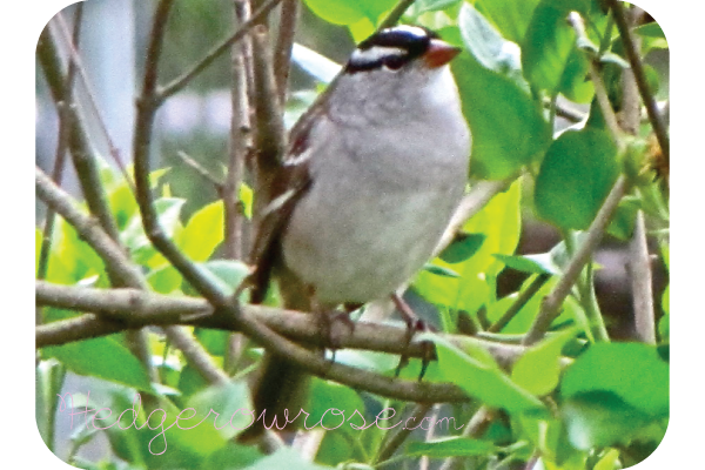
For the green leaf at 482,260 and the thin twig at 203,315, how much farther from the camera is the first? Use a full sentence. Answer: Relative to the camera, the green leaf at 482,260 is deeper than the thin twig at 203,315 by 6.1 cm.
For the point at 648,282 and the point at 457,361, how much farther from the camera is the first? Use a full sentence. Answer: Relative to the camera, the point at 648,282 is deeper than the point at 457,361 by 7.1 cm.
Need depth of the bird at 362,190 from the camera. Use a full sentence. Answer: Seen from the camera, the bird at 362,190 lies at a depth of 44.2 cm.
